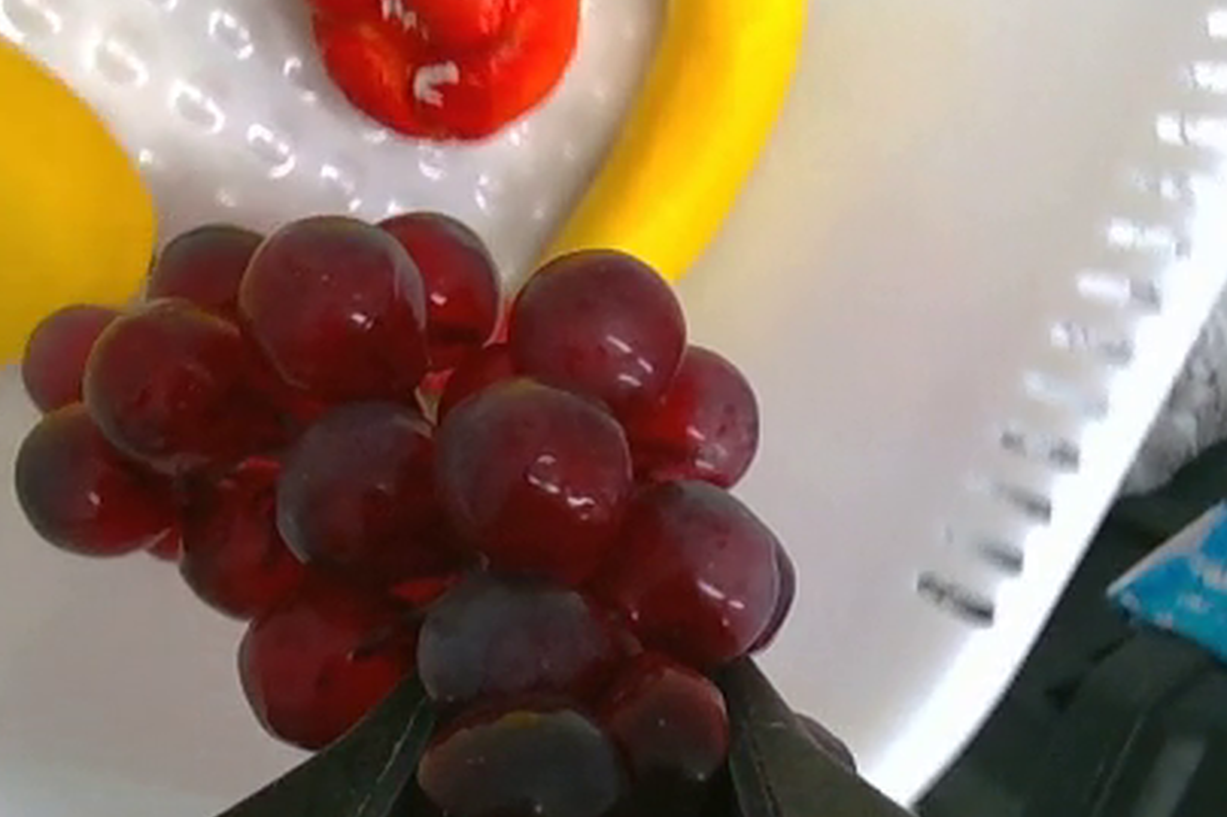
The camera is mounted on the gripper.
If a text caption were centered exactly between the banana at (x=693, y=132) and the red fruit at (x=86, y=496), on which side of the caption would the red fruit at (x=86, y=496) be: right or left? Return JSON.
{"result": "left"}
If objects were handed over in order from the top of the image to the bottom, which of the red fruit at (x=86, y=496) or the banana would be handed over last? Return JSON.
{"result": "the red fruit"}
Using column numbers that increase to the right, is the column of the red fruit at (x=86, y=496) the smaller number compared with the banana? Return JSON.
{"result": "yes"}
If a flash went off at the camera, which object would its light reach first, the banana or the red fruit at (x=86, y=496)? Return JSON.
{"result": "the red fruit"}
